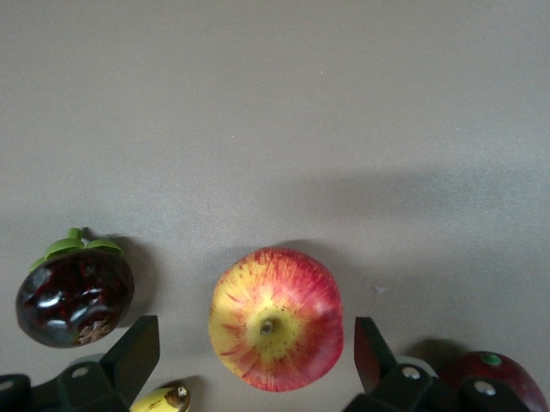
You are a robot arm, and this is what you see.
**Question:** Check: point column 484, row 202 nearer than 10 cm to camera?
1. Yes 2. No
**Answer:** 2

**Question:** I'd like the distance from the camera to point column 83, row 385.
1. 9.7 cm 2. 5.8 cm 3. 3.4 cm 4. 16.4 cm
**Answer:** 1

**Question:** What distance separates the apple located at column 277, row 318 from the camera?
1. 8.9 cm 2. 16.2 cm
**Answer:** 2

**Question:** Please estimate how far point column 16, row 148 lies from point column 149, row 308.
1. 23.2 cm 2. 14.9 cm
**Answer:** 2

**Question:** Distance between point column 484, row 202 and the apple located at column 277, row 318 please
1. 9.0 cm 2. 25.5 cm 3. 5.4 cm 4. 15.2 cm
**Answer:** 4

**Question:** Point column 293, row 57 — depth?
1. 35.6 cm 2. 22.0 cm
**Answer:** 2

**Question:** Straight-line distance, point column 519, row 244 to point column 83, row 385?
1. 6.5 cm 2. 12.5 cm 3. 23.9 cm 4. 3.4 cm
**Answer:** 3

